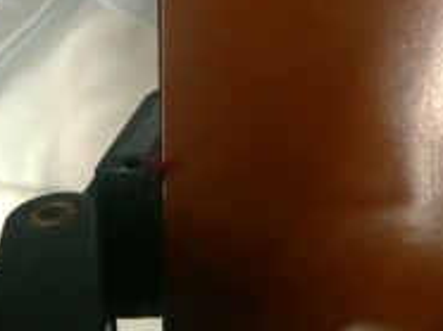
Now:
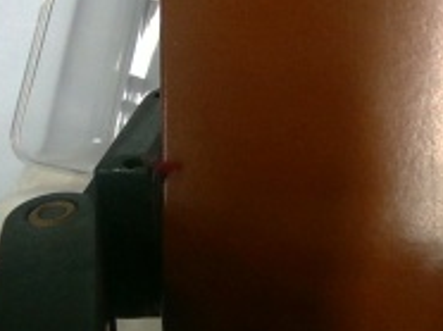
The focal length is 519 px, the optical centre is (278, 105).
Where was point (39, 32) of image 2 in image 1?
out of view
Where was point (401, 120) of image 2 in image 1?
moved
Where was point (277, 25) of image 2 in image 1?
moved
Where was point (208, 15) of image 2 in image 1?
moved
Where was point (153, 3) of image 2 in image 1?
out of view
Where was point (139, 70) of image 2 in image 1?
out of view
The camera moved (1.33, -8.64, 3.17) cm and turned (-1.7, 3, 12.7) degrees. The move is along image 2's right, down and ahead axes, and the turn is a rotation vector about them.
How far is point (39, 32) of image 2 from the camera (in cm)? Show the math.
Same point in image 1: out of view, so can't triangulate
Estimated depth ≈ 25.9 cm
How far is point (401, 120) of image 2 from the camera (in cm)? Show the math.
Same point in image 1: it moved, so can't triangulate
Estimated depth ≈ 7.3 cm
